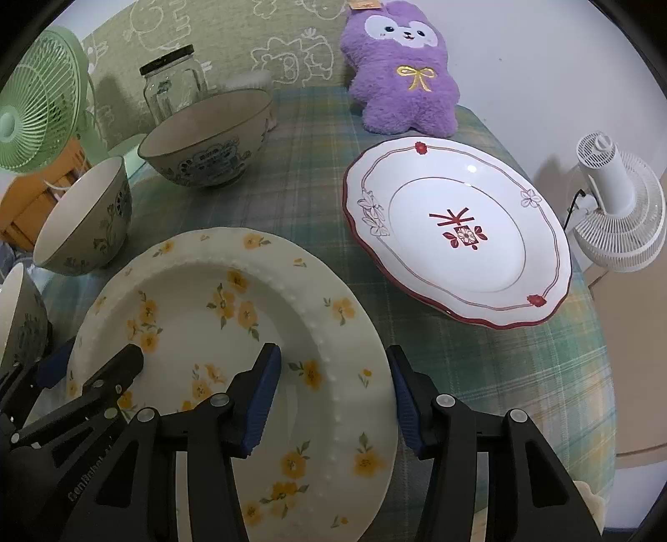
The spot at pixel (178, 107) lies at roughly twenty centimetres from the camera.
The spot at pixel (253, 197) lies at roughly twenty centimetres from the camera.
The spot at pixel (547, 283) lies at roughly twelve centimetres from the camera.
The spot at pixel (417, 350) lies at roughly fourteen centimetres from the camera.
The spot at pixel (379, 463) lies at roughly eight centimetres from the camera.
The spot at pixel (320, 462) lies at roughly nine centimetres from the camera.
